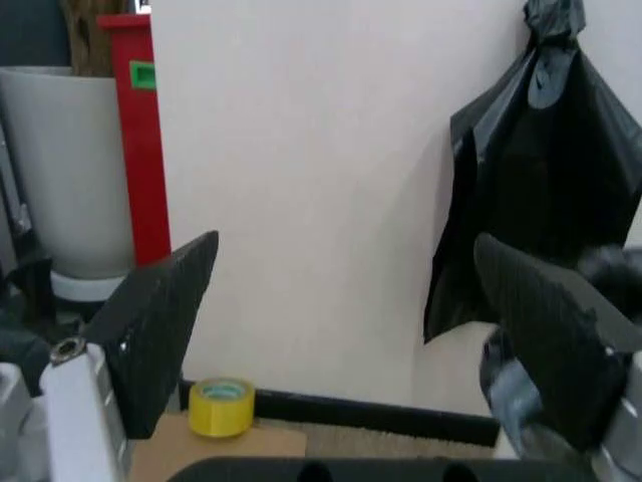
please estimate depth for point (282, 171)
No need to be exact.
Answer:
58 centimetres
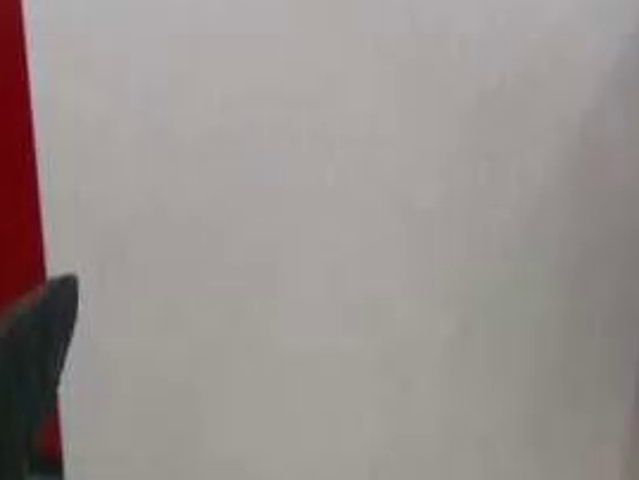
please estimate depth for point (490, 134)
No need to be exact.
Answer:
57 centimetres
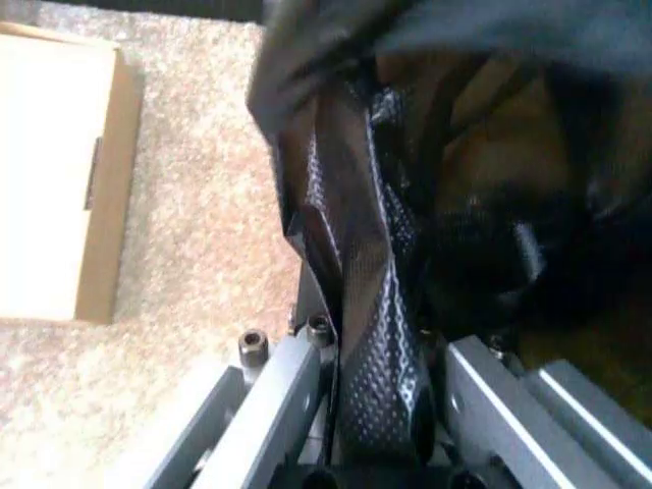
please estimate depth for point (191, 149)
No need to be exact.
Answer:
35 centimetres
